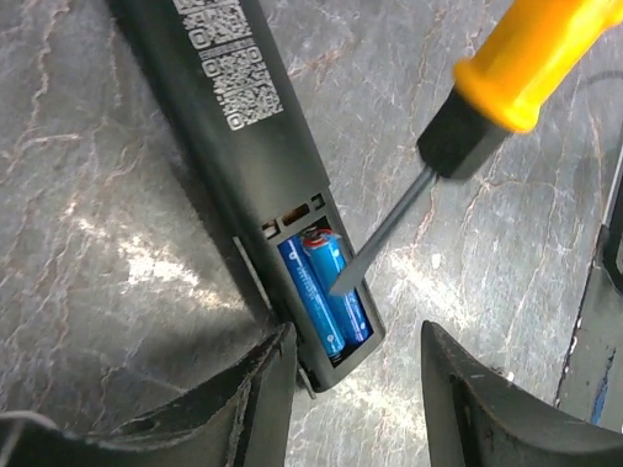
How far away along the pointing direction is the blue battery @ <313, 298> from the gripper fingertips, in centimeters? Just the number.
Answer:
1.0
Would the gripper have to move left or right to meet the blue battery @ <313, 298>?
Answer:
left
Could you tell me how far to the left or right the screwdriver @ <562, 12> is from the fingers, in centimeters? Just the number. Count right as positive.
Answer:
3.3
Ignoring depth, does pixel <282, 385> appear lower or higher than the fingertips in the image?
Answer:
lower
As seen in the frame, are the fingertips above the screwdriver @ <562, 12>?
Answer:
no
